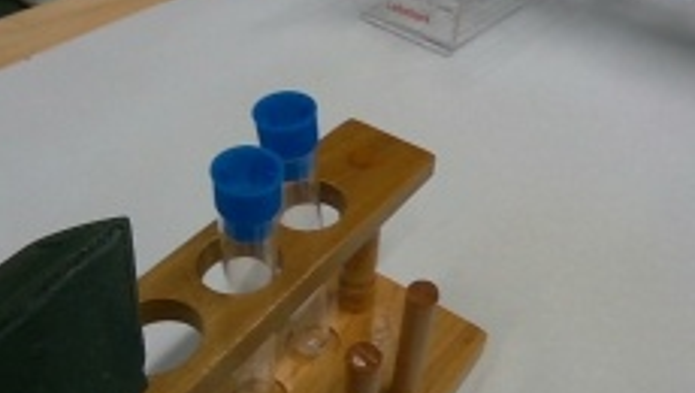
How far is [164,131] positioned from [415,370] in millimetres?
218

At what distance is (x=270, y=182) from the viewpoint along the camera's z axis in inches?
5.86

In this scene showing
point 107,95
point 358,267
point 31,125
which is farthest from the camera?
point 107,95

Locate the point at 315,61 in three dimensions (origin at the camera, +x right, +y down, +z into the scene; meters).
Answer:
(-0.019, -0.086, 0.429)

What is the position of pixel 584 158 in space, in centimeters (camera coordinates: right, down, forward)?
(13.3, -2.1, 35.9)

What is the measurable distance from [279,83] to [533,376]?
9.41 inches

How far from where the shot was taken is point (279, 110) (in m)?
0.170

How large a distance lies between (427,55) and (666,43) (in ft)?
0.592

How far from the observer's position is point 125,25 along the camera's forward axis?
0.455 meters

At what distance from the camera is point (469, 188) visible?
1.104ft

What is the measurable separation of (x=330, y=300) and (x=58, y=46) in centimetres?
28.1

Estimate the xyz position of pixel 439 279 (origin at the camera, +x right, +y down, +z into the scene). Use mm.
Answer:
(41, 37, 289)

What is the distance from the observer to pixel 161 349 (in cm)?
25.8

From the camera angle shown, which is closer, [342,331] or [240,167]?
[240,167]

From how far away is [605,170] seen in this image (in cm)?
35.1

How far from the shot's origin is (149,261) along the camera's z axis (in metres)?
0.292

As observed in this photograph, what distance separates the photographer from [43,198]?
12.68 inches

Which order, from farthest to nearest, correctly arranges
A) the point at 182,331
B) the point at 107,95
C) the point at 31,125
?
the point at 107,95 → the point at 31,125 → the point at 182,331

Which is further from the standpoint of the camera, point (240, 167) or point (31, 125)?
point (31, 125)

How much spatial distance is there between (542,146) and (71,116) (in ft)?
0.861

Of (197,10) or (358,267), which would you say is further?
(197,10)

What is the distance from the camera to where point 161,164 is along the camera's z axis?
34.5 cm

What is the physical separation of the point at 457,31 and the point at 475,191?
0.155 metres
